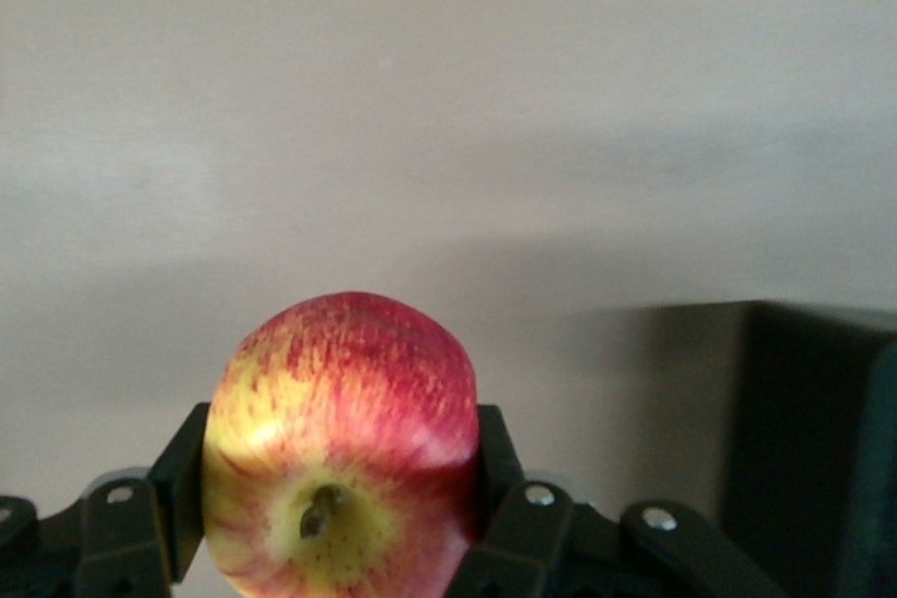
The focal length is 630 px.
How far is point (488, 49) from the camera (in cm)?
31.8
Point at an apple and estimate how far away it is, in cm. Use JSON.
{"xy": [341, 435], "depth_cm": 12.3}
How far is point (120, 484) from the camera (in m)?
0.117
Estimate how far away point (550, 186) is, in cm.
32.3
